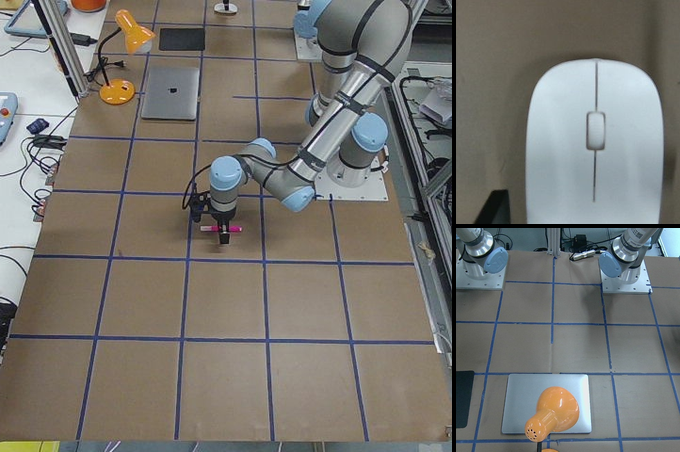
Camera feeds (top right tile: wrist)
What would it take, sideways and vertically, for the arm to point at the white mouse seen at (593, 156)? Roughly is fine. The gripper is lined up with the white mouse seen at (593, 156) once it moves 1 centimeter left and 3 centimeters up.
